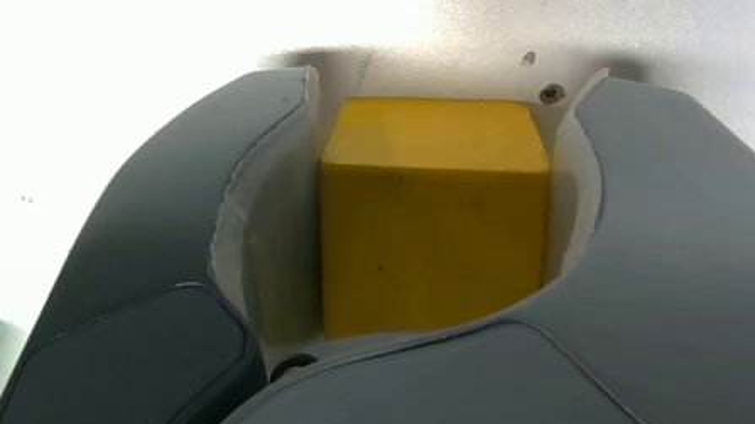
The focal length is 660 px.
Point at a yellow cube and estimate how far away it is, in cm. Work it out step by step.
Location: (436, 212)
Opposite edges: (320, 218), (548, 218)
Size in the image = 548 - 320 = 228 px
Real size ~ 3.9 cm
Distance = focal length * real size / size in the image = 660 * 3.9 / 228 = 11.3 cm
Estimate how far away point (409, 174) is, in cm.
11.3
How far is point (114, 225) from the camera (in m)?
0.085
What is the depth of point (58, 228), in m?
0.178
